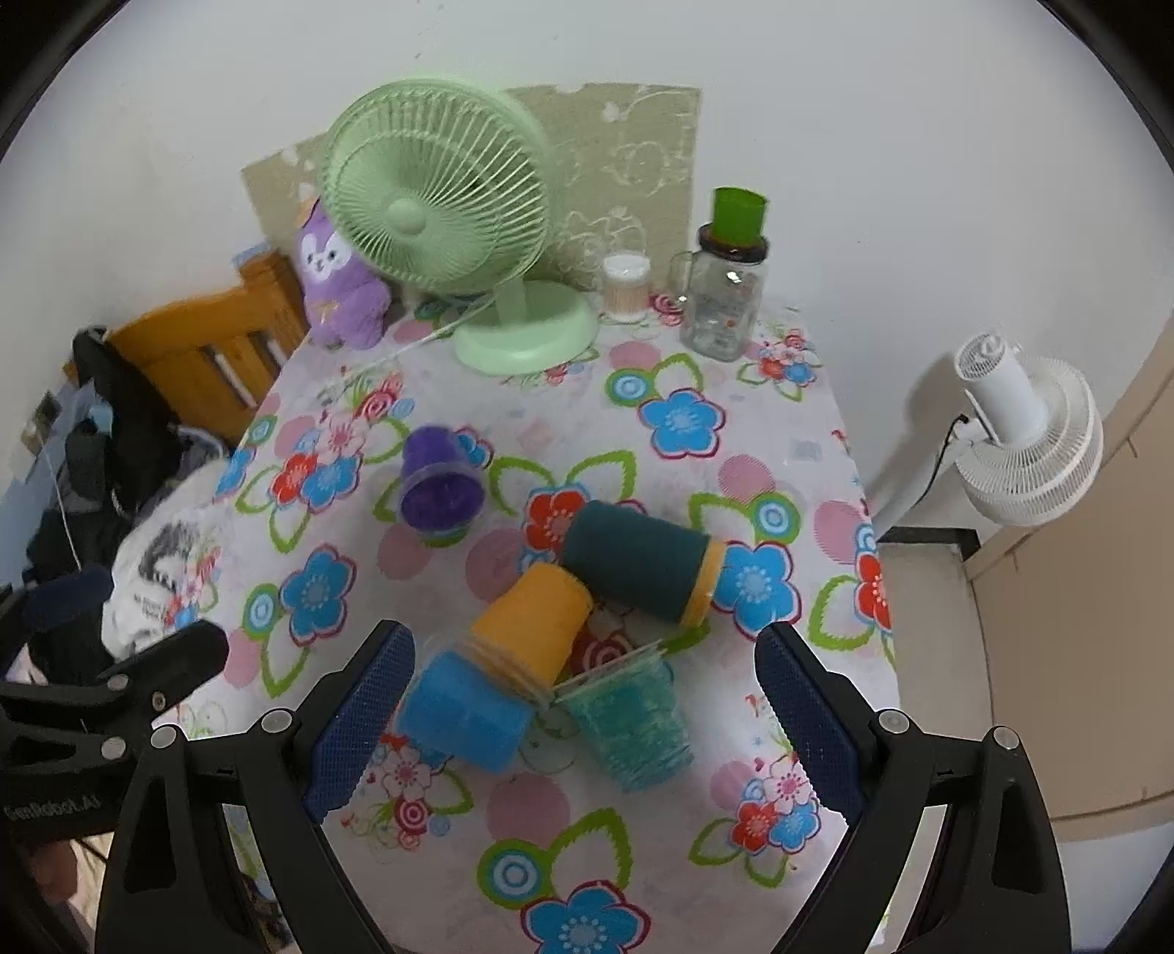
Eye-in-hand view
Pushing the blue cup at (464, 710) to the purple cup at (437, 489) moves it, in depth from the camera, farther
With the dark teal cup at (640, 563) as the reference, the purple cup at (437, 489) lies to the left in the picture.
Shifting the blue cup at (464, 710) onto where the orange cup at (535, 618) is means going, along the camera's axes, 1.6in to the right, 2.0in up and 1.2in forward.
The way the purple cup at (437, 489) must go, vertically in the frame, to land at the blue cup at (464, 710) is down.
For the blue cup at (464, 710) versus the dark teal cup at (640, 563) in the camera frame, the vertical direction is down.
